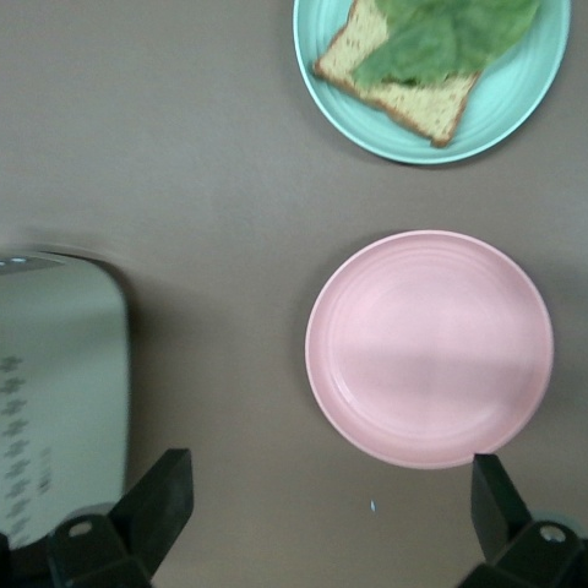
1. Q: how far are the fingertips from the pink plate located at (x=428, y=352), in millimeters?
~251 millimetres
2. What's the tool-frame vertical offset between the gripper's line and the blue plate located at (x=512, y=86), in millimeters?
207 millimetres up
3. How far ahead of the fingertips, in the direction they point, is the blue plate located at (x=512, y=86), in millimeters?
~215 millimetres
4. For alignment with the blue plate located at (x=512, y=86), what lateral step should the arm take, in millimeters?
124 millimetres to the right
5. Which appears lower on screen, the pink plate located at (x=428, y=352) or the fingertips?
the fingertips
